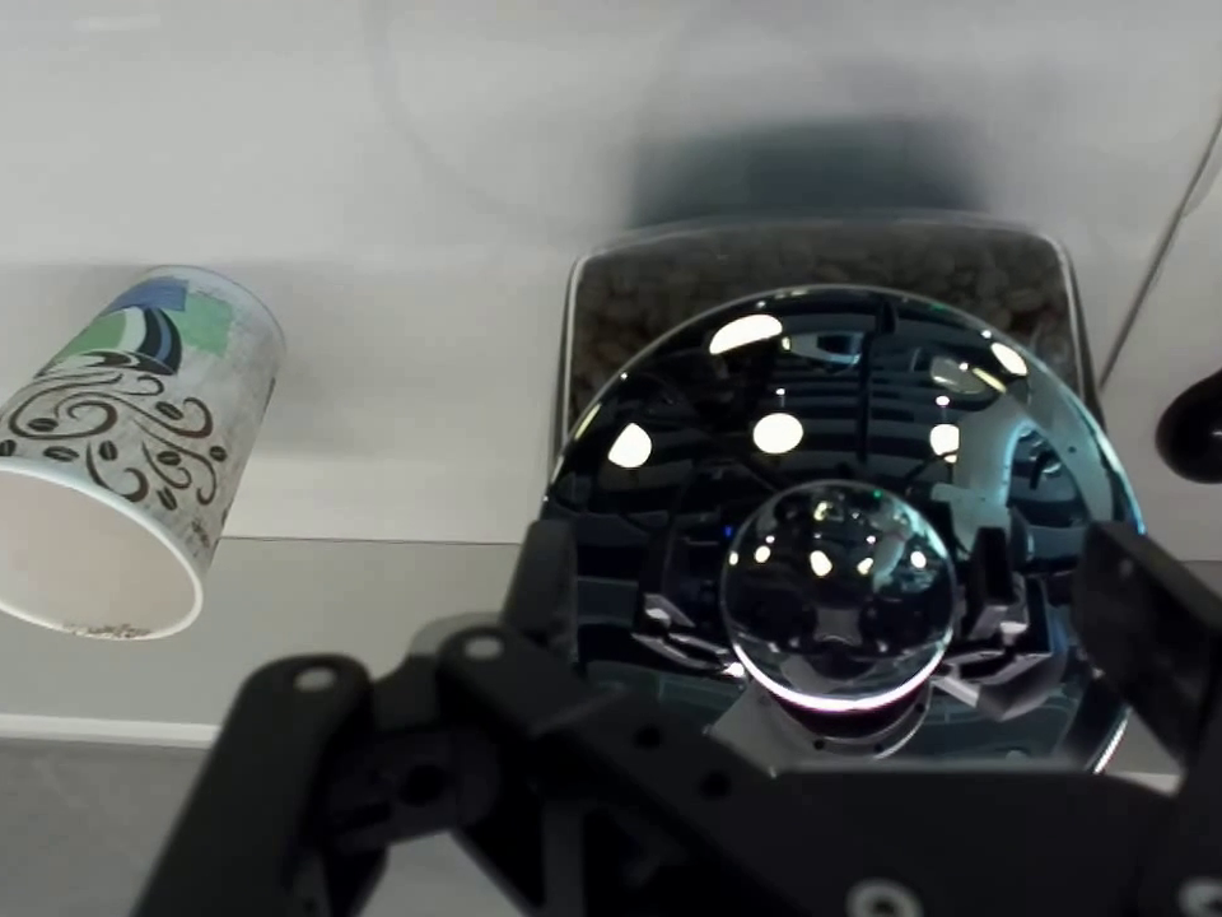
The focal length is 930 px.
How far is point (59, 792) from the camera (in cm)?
60.1
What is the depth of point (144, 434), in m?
0.286
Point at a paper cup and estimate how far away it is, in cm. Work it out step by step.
Pixel: (64, 517)
Opposite edges: (40, 371), (210, 562)
Size in pixels = √((210 - 40)² + (562 - 371)²) = 256 px
Real size ≈ 8.0 cm
Depth = focal length · real size / size in pixels = 930 · 8.0 / 256 = 29.1 cm
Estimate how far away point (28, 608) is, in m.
0.314
